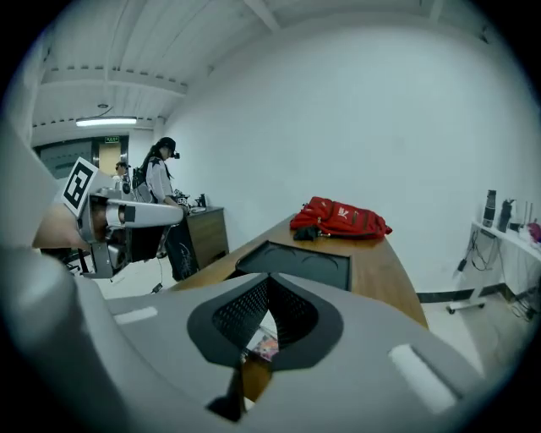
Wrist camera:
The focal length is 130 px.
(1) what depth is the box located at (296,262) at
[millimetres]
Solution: I'd estimate 282 mm.
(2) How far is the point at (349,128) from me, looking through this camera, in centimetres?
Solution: It's roughly 67.8 cm from the lens.
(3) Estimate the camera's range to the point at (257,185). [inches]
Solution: It's about 45.8 in away.
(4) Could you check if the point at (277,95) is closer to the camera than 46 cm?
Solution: no
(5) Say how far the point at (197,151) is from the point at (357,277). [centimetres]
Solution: Straight line: 207.9 cm.
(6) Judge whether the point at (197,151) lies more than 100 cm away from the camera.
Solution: yes
